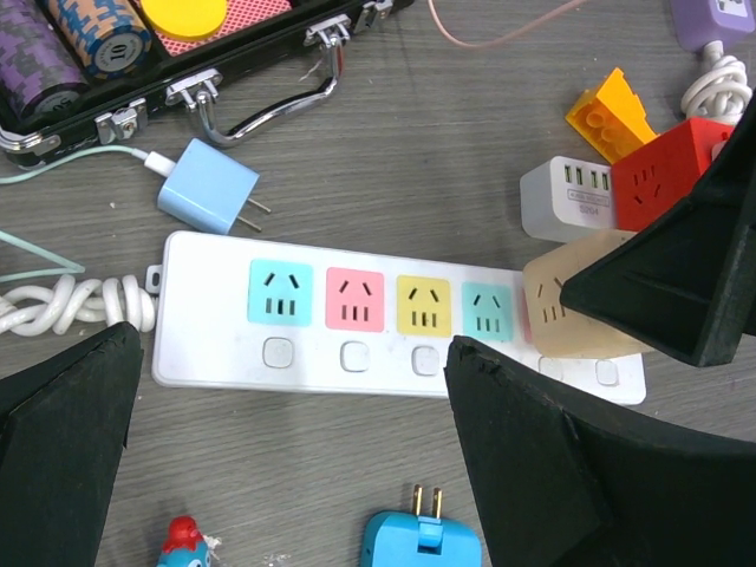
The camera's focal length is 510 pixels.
For a vector drawn from the blue flat plug to the light-blue charger in image coordinates, does its horizontal component point right or left?

left

Is a small rightward camera yaw a good way to centre the light-blue charger?

no

Suppose you tipped the photo onto its side so its top edge faced right. Which of the light-blue charger or the blue flat plug would sit nearer the left edge?

the blue flat plug

